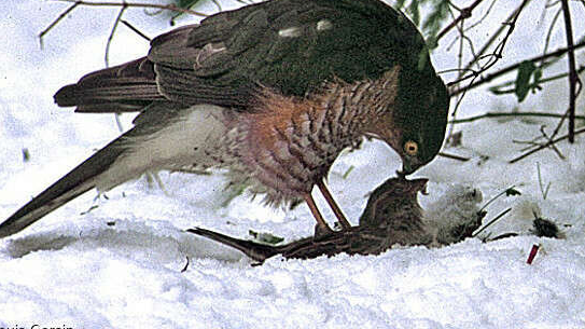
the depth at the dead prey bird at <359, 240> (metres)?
It's about 1.032 metres away.
